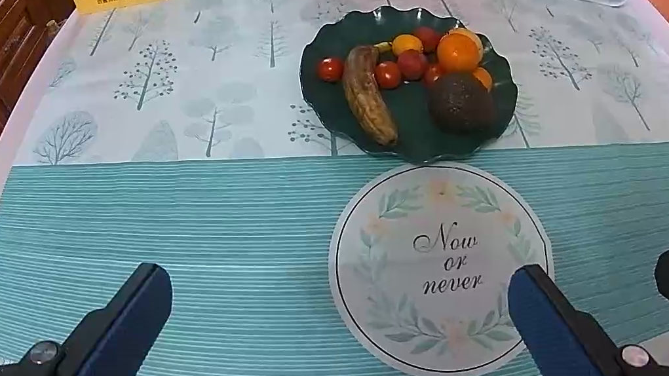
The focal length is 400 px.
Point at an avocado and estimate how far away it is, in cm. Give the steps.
Position in the image: (459, 101)
Edge pixels: (461, 73), (461, 132)
Span in the image = 132 − 73 = 59 px
True span ≈ 5.8 cm
Distance from the camera = focal length × true span ÷ span in the image = 400 × 5.8 ÷ 59 = 39.3 cm
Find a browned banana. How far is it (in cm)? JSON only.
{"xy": [368, 107], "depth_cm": 38.6}
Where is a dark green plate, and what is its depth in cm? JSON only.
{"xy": [422, 143], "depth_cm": 39.4}
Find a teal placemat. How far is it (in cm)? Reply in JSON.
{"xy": [255, 329], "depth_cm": 29.8}
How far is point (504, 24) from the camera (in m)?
0.533
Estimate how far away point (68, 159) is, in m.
0.396
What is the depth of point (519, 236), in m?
0.343
